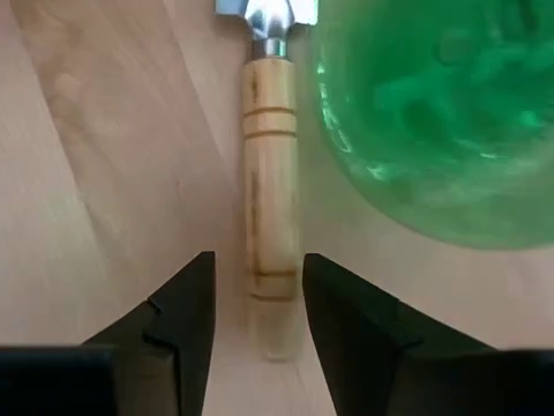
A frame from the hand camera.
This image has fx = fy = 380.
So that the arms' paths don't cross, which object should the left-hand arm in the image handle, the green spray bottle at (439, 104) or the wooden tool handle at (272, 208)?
The wooden tool handle
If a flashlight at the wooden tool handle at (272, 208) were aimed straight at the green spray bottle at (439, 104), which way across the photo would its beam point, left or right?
Right
